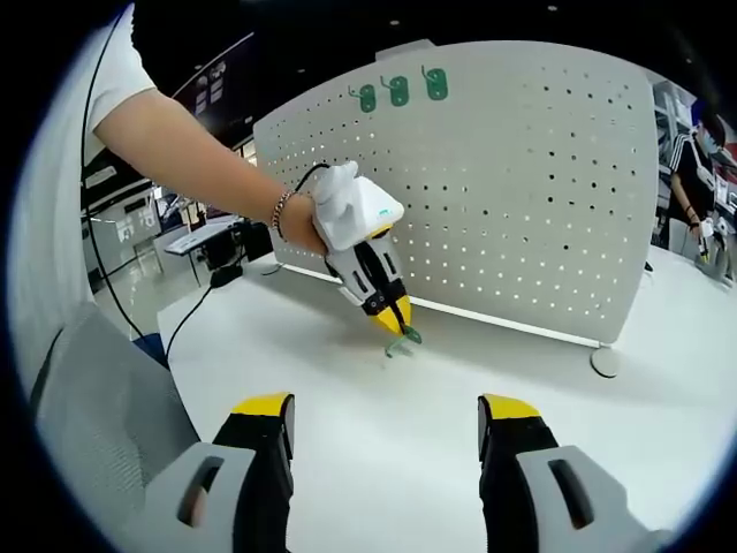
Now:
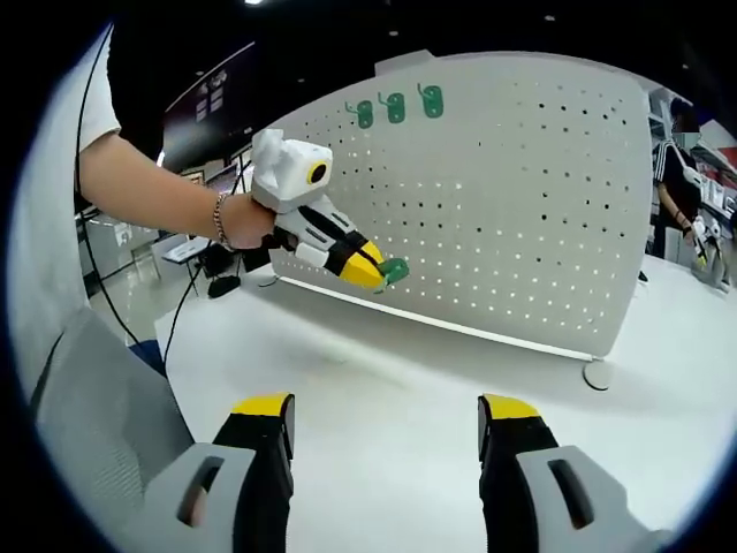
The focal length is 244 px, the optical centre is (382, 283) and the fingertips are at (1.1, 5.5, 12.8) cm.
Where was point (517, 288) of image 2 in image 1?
[524, 272]
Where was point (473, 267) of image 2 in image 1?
[480, 251]
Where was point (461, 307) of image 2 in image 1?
[467, 291]
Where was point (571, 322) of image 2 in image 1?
[579, 307]
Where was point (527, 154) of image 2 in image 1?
[533, 137]
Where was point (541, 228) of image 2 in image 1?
[548, 211]
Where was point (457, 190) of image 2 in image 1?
[463, 173]
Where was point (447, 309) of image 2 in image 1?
[453, 293]
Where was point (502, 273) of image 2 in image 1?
[509, 257]
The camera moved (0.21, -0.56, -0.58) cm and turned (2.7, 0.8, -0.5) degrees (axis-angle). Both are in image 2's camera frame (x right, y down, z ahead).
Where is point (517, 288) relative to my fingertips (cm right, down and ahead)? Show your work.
Match in image 1: (524, 272)
Lens distortion: too large to triangulate
Depth by eye ≈ 27.3 cm
Right of the camera ≈ 16.9 cm
Down from the camera ≈ 0.7 cm
Offset = (right, down, depth) - fingertips = (16.9, 0.7, 27.3) - (1.1, 5.5, 12.8) = (15.8, -4.8, 14.5) cm
Would closing now pinch that exact spot? no
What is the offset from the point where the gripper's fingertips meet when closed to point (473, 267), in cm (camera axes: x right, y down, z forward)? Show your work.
Match in image 1: (480, 251)
Lens distortion: small
Without the rotation = (480, 251) rotated by (-2.7, -0.8, 0.5) degrees = (476, 264)
Disparity in x = 476 - 473 = 3 px, too small to triangulate
Depth by eye ≈ 29.8 cm
Right of the camera ≈ 11.7 cm
Down from the camera ≈ -2.0 cm
Offset = (right, down, depth) - fingertips = (11.7, -2.0, 29.8) - (1.1, 5.5, 12.8) = (10.6, -7.5, 17.0) cm
Would closing now pinch that exact spot? no
